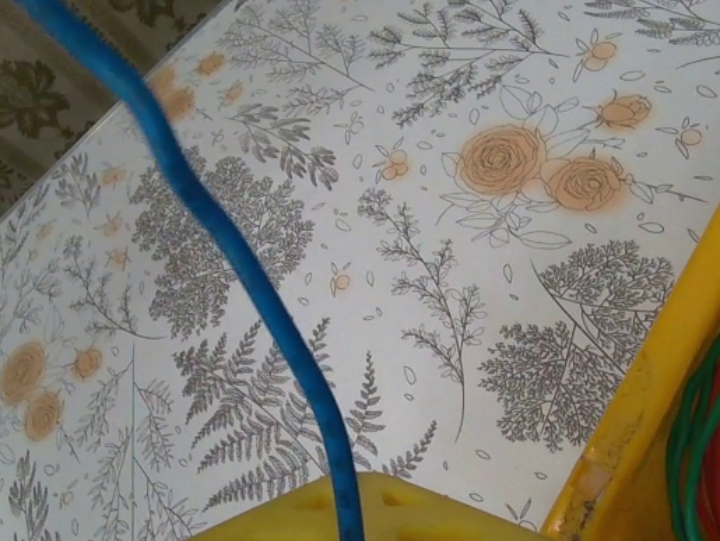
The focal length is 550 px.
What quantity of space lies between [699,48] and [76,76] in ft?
1.507

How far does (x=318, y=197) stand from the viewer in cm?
29.4

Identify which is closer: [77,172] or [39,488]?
[39,488]

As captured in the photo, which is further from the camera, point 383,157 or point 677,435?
point 383,157

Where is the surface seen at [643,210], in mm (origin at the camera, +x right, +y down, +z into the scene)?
(114, -24, 221)

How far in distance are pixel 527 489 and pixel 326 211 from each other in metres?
0.164

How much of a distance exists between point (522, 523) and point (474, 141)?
17.1 centimetres

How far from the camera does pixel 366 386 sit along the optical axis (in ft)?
0.769

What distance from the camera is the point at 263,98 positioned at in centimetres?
34.9

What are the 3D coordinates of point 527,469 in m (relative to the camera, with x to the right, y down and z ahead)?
(0.061, 0.072, 0.195)

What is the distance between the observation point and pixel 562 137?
250 millimetres

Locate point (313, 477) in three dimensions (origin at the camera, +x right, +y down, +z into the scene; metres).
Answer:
(-0.019, 0.087, 0.226)

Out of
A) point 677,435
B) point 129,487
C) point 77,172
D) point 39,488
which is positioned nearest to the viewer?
point 677,435

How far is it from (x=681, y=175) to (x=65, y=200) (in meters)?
0.383

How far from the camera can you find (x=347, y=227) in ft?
0.909

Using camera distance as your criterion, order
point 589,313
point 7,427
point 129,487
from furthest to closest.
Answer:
point 7,427 > point 129,487 > point 589,313

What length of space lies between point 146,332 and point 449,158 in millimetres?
188

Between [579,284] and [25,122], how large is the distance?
0.470 m

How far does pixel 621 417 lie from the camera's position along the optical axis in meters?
0.120

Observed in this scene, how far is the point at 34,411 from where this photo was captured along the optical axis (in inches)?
12.16

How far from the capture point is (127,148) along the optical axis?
1.271 ft

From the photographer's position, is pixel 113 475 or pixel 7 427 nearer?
pixel 113 475

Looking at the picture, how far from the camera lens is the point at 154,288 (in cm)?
31.3
